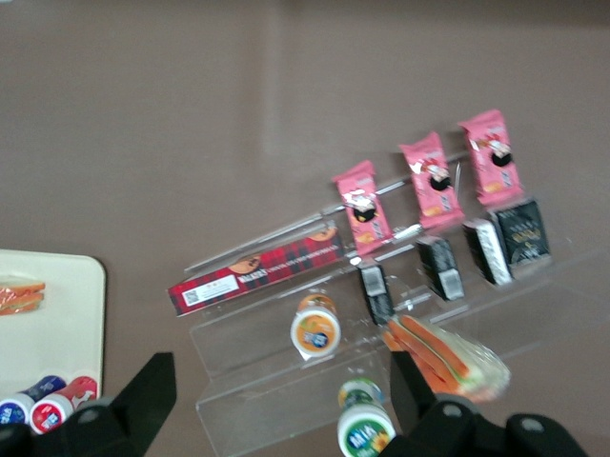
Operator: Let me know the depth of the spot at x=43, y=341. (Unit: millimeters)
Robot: 615 mm
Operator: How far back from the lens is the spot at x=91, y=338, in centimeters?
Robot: 61.0 cm
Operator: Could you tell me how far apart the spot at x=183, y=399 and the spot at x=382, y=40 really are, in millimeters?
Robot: 661 mm
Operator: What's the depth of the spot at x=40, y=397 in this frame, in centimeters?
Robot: 56.3 cm
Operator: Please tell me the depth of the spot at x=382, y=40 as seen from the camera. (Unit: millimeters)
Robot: 561 mm
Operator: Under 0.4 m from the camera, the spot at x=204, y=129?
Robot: No
